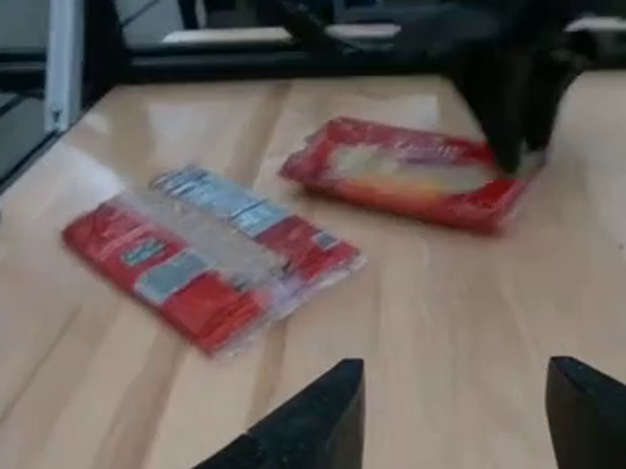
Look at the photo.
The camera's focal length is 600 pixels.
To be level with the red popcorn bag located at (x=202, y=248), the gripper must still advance 22.2 centimetres.
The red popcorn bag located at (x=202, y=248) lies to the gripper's left.
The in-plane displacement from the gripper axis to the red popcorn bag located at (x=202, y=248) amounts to 11.9 centimetres to the left and 4.6 centimetres down.
